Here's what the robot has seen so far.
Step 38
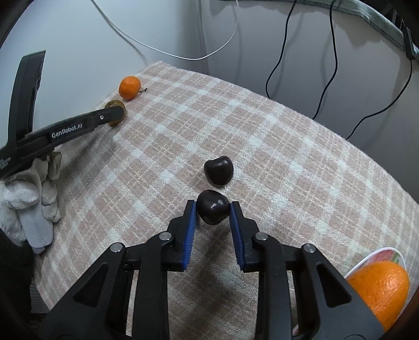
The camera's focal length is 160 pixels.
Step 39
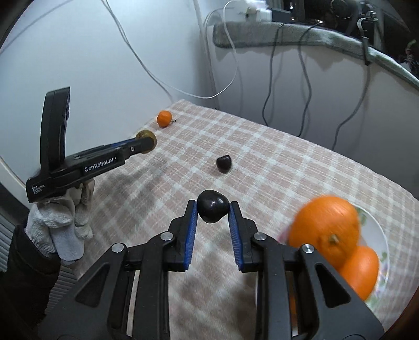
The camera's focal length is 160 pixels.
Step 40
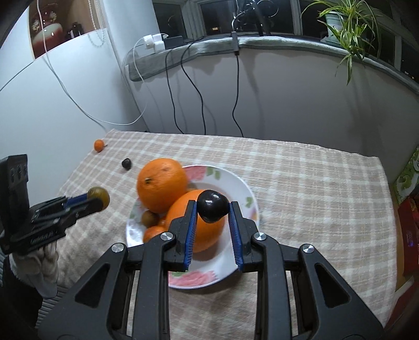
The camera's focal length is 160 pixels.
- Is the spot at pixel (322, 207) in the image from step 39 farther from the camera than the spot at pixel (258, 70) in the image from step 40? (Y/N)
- N
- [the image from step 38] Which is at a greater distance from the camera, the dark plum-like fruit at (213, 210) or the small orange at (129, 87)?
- the small orange
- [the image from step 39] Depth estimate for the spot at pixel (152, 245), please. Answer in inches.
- roughly 3 in
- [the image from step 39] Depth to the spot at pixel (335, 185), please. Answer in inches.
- roughly 8 in
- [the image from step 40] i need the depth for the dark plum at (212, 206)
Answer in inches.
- roughly 4 in
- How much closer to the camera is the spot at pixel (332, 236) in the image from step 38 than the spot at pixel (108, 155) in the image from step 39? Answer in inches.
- 1 in
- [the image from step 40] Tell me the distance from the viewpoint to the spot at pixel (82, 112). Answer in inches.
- roughly 15 in
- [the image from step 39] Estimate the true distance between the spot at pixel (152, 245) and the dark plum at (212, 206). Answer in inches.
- roughly 2 in
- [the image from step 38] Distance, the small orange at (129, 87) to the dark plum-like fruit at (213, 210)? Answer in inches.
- roughly 8 in
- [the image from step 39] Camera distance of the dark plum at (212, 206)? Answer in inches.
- roughly 4 in
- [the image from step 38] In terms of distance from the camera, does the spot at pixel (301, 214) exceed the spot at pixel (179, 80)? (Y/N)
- N
